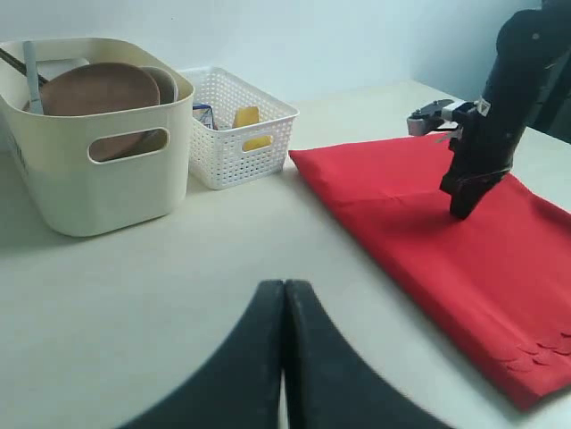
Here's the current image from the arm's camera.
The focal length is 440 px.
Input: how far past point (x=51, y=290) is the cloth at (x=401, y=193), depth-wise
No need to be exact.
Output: 0.20 m
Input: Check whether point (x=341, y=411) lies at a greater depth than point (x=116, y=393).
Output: no
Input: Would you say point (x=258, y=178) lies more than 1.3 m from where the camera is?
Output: no
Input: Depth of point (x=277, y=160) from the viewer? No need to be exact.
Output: 0.61 m
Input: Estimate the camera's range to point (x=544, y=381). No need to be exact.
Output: 0.37 m
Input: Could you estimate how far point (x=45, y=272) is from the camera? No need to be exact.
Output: 0.42 m
